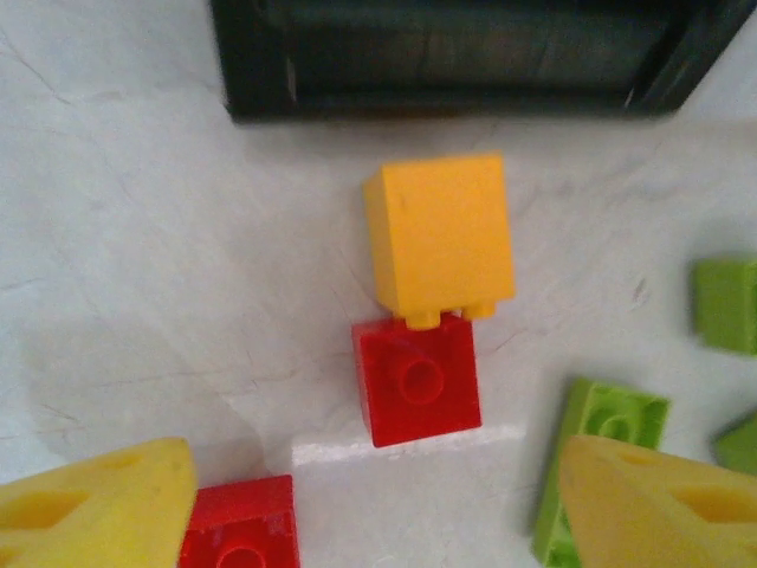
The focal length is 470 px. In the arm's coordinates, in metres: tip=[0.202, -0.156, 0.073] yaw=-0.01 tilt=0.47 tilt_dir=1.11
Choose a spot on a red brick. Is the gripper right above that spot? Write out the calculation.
Red brick: at (416, 381)
Where the gripper would land: (336, 391)
Gap right in the image ≈ 0.020 m
Gap up in the image ≈ 0.007 m
Image right, in the arm's axes = (cos(yaw), sin(yaw)) = (cos(-0.01), sin(-0.01)) = (1.000, -0.010)
Image up, in the arm's axes = (-sin(yaw), cos(yaw)) = (0.010, 1.000)
Move = gap right × image right + gap up × image up = 0.020 × (1.000, -0.010) + 0.007 × (0.010, 1.000) = (0.020, 0.007) m
New position = tip + move = (0.202, -0.156) + (0.020, 0.007) = (0.222, -0.149) m
Distance to move = √(0.020² + 0.007²) = 0.021 m
Lined up (within 0.02 m)? 0.021 ≥ 0.02, so no
